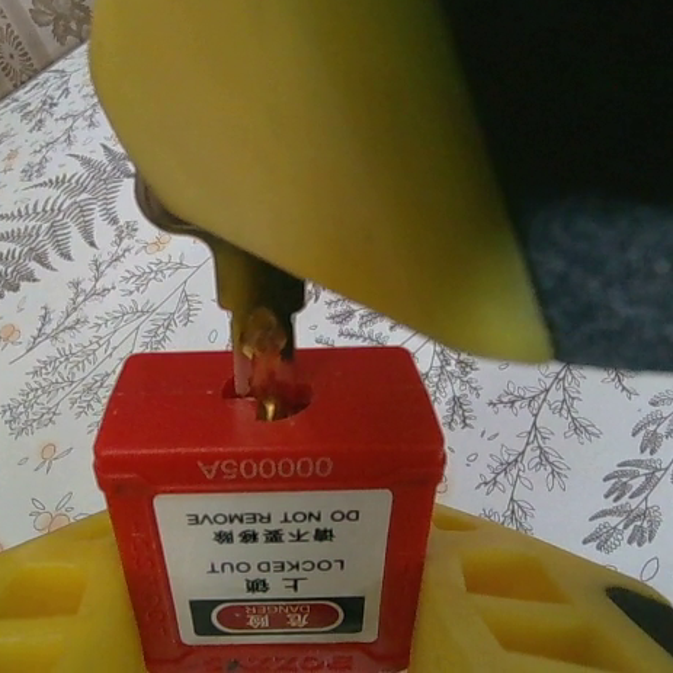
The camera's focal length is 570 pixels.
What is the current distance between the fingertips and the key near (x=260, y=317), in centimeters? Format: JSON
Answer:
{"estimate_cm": 4.7}
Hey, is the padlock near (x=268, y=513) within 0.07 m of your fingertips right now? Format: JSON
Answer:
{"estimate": true}
